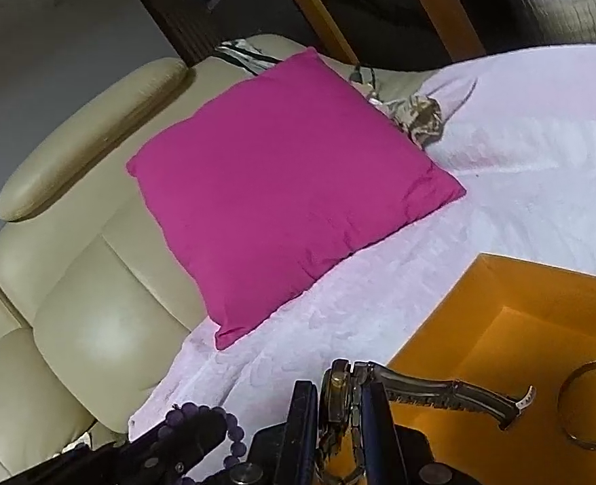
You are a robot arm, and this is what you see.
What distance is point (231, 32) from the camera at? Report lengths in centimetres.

Approximately 405.9 centimetres

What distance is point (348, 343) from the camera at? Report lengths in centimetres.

Approximately 40.6 centimetres

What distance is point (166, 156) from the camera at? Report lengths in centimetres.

Approximately 62.7 centimetres

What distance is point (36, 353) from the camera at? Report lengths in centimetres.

Approximately 73.9 centimetres

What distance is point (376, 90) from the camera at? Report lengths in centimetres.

Approximately 81.9 centimetres

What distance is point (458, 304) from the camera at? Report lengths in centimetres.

Approximately 28.8 centimetres

